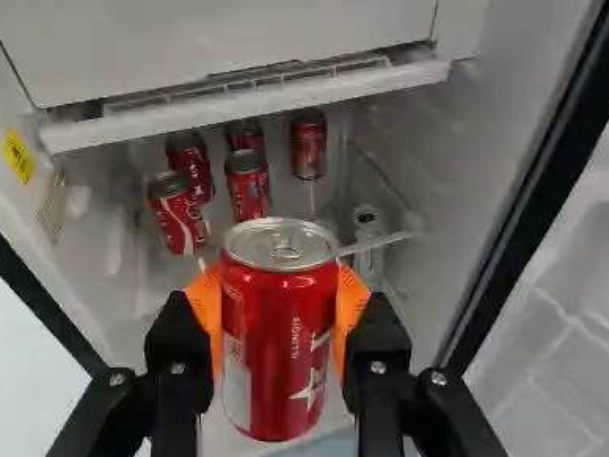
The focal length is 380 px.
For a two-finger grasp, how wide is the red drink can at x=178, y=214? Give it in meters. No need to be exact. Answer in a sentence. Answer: A grasp on the red drink can at x=178, y=214 requires a jaw opening of about 0.05 m.
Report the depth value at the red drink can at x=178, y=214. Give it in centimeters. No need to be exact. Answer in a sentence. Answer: The camera sees the red drink can at x=178, y=214 at a depth of 48 cm.
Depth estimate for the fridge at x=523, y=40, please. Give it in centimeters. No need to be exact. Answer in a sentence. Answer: The z-distance from the camera to the fridge at x=523, y=40 is 30 cm.
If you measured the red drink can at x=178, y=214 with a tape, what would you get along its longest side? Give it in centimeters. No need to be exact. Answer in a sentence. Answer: End to end, the red drink can at x=178, y=214 spans about 12 cm.
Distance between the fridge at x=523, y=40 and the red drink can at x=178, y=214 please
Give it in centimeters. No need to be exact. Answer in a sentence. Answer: Measured in 3D, the distance from the fridge at x=523, y=40 to the red drink can at x=178, y=214 is 40 cm.
